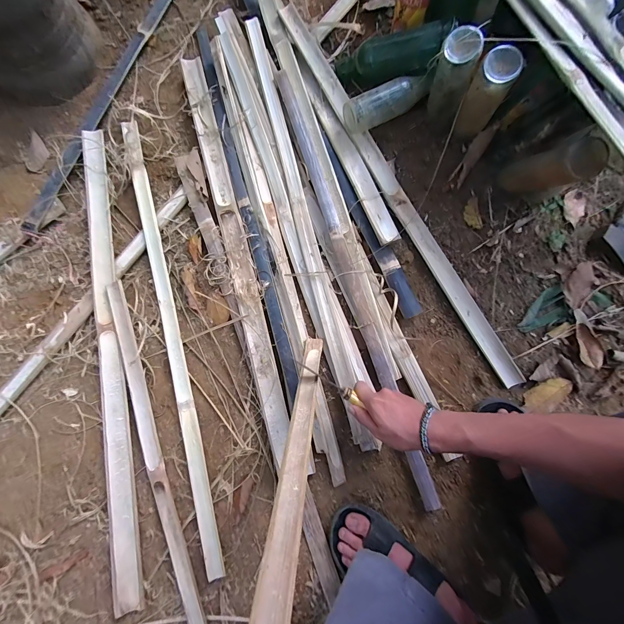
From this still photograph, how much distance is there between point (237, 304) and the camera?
1.874ft

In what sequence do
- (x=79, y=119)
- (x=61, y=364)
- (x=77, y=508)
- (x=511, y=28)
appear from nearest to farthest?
1. (x=511, y=28)
2. (x=77, y=508)
3. (x=61, y=364)
4. (x=79, y=119)

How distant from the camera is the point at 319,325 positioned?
0.568m

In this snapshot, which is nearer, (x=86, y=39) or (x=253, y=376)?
(x=253, y=376)

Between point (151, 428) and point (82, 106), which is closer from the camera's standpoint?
point (151, 428)

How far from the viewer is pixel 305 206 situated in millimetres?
589

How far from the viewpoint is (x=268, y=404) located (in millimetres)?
538

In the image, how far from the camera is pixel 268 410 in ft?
1.755

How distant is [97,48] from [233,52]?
11.83 inches

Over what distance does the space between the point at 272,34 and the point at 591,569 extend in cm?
103.4

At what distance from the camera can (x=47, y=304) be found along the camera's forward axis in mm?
600

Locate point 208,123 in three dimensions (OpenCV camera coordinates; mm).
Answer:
(-219, -398, 635)

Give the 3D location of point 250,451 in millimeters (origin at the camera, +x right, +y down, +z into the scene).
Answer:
(-110, 251, 540)

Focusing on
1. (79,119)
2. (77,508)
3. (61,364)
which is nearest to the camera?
(77,508)

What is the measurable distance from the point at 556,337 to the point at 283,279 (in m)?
0.541

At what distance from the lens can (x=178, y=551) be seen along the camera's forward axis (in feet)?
1.654

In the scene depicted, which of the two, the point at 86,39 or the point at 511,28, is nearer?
the point at 511,28

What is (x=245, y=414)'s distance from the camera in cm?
55.6

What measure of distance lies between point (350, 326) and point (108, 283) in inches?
18.48

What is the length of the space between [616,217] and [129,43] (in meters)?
1.111

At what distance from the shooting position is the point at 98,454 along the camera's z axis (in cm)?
54.3

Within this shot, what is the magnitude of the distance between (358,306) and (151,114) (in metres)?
0.599

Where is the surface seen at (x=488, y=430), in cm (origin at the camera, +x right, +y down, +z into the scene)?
(20.7, 13.9, 35.3)
